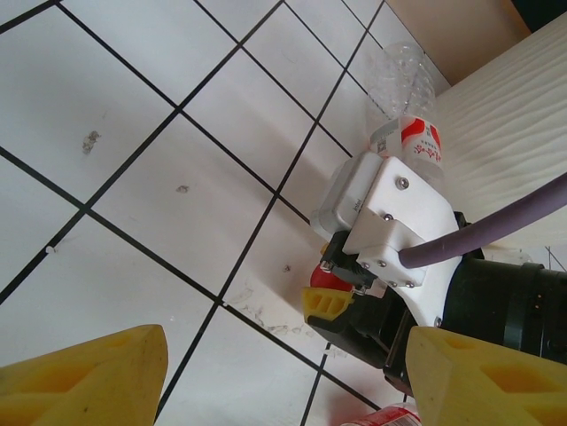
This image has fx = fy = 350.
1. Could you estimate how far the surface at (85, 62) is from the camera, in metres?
0.227
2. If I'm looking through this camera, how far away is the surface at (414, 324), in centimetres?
16.8
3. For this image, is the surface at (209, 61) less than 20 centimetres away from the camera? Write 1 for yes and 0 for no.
0
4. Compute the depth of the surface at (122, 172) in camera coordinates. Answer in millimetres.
221
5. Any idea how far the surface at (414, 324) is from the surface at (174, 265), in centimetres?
14.5
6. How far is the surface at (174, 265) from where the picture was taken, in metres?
0.224
